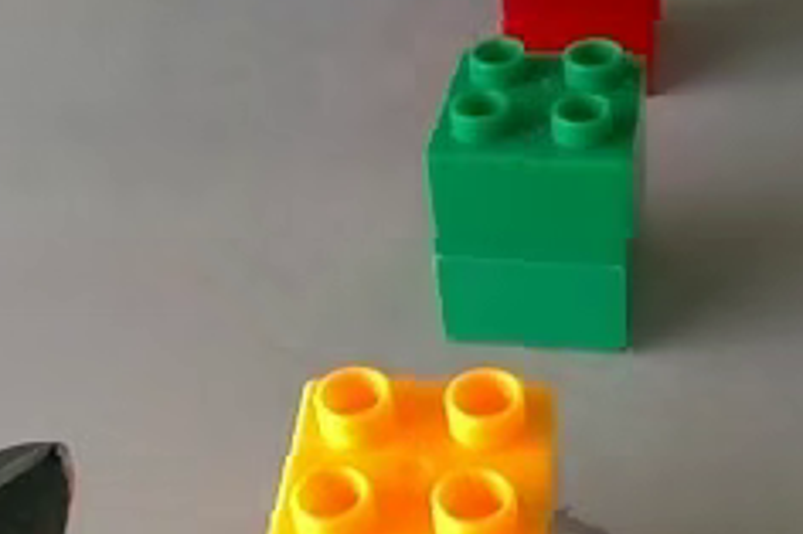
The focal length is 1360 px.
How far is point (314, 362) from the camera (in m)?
0.212
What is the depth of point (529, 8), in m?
0.258
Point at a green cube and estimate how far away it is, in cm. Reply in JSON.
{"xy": [539, 130], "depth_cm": 20.3}
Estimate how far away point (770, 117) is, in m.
0.249
